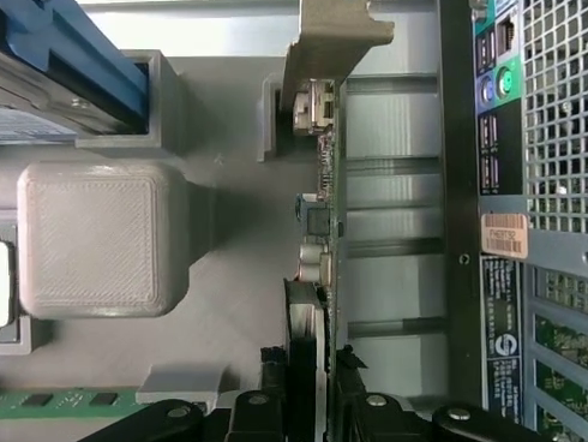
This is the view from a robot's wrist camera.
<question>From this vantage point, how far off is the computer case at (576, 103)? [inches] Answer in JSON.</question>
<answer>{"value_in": 5.9}</answer>
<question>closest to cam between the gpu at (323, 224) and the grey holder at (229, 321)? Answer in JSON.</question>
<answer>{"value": "gpu"}</answer>
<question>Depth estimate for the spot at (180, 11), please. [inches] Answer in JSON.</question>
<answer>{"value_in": 8.9}</answer>
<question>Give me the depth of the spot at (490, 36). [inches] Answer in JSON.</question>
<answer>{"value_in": 7.8}</answer>
